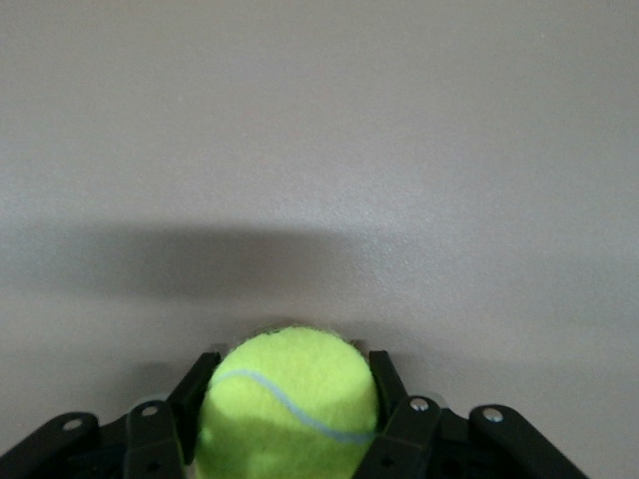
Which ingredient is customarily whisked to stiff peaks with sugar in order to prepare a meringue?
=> Egg whites
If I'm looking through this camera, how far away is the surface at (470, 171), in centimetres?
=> 16.7 cm
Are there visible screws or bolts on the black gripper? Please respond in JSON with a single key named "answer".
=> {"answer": "yes"}
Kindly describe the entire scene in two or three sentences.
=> A black gripper at the bottom of the view holds a bright yellow-green tennis ball with a pale curved seam. Behind it lies a smooth, plain grey surface that fills most of the picture. Soft, dark shadows fall across this surface, and no other objects are visible on it.
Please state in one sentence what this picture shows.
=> The picture shows a yellow-green tennis ball held between the black fingers of a gripper, in front of a plain grey surface.
